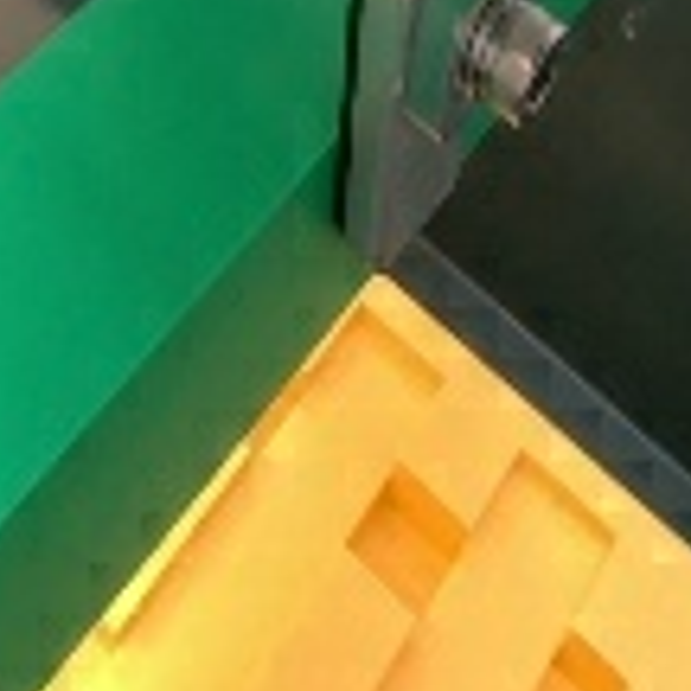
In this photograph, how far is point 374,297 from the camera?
0.39 m

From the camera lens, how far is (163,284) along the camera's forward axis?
0.11 meters

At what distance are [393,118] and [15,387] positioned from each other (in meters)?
0.05

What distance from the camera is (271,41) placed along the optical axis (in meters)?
0.13

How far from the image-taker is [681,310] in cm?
40.4

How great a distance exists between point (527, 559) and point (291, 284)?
10.06 inches

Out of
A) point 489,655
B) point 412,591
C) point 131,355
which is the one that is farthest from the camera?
point 412,591

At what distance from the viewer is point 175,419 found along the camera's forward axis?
0.12 m

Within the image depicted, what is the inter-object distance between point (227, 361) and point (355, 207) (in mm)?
22

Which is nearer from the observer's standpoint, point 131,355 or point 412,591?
point 131,355

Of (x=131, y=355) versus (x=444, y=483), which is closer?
(x=131, y=355)

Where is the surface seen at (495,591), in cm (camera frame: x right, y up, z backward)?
(5.1, -6.4, -35.9)

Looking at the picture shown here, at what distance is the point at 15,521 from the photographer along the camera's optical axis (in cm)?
9.9

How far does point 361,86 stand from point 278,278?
21mm

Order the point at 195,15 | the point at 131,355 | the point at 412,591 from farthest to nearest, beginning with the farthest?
the point at 412,591
the point at 195,15
the point at 131,355

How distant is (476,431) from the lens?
1.228ft

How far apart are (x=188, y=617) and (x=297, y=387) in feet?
0.26

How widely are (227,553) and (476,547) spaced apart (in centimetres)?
8.9

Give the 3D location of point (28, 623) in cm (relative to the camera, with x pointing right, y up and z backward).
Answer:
(-3.6, -2.4, -11.1)

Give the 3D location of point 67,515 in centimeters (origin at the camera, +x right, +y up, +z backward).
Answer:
(-3.1, -1.4, -10.8)

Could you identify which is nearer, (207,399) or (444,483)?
(207,399)

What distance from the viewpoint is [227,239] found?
11.4 cm

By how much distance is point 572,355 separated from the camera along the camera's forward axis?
1.483 feet
